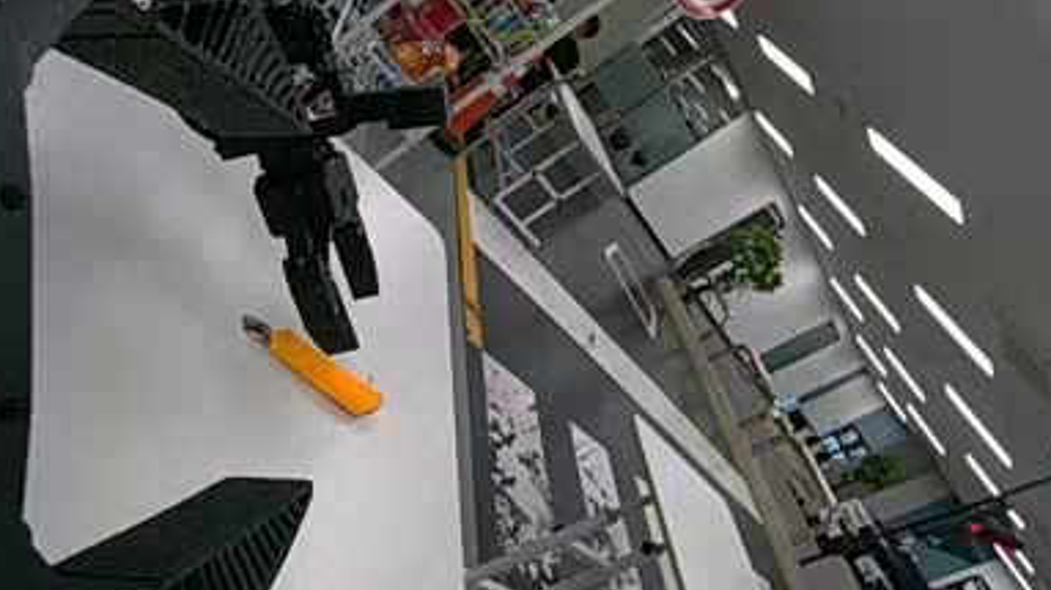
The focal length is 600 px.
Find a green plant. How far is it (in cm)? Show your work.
Location: (753, 273)
Edge pixels: (749, 229), (749, 286)
Apparent size = 286 - 229 = 57 px
Real size ≈ 76.2 cm
Depth = focal length × real size / apparent size = 600 × 76.2 / 57 = 802.1 cm
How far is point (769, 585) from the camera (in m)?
4.89
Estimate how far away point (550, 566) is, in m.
2.20
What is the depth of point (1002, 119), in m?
3.35
